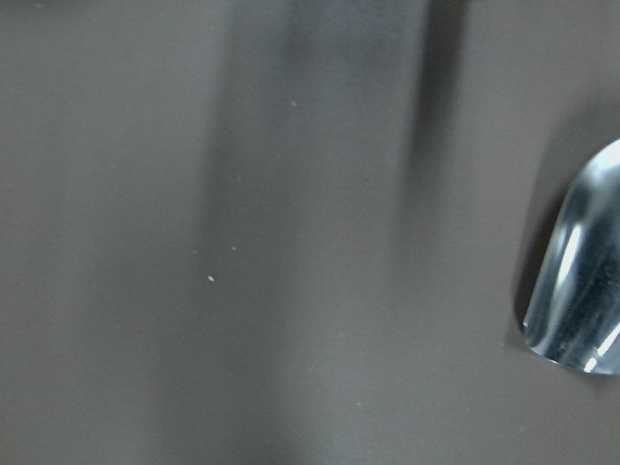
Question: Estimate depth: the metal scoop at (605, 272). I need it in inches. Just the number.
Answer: 11

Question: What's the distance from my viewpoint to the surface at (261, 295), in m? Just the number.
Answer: 0.31

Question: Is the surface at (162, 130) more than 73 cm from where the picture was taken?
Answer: No

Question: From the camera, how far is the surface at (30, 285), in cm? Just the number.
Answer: 31

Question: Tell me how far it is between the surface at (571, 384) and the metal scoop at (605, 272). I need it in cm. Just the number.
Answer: 7

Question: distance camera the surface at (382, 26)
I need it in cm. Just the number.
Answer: 31

